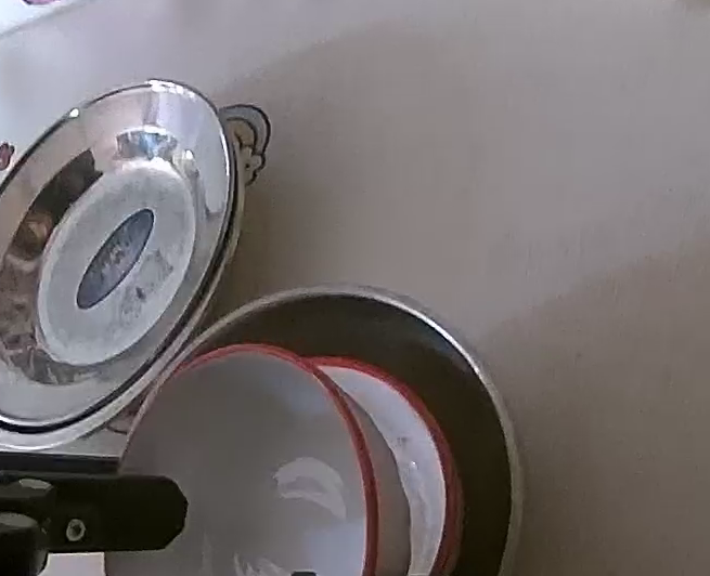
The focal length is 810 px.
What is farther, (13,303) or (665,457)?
(13,303)

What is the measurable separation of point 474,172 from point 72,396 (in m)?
0.175

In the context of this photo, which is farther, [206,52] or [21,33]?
[21,33]

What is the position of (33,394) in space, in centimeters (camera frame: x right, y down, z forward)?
(-13.1, 4.1, 30.6)

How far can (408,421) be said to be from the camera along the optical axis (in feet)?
0.541

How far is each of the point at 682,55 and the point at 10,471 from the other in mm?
259

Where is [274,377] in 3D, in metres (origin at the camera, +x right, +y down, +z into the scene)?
(-0.017, 0.018, 0.165)

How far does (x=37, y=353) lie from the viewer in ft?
1.076

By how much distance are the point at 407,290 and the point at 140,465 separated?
126 mm

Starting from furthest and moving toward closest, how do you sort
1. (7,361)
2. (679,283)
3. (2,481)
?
1. (7,361)
2. (679,283)
3. (2,481)

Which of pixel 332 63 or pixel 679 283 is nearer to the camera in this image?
pixel 679 283

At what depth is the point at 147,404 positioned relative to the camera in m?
0.179

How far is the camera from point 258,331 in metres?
0.216

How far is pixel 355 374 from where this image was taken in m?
0.173

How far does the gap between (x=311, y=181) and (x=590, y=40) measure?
123 millimetres

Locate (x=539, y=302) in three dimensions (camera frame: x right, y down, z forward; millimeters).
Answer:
(59, 4, 255)

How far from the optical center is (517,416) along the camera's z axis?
0.241 metres

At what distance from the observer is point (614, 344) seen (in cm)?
23.8

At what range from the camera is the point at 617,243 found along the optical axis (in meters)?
0.252

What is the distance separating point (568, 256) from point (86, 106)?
23.0 centimetres

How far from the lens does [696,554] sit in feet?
0.654

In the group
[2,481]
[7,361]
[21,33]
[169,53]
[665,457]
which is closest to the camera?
[2,481]

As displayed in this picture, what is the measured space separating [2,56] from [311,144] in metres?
0.288
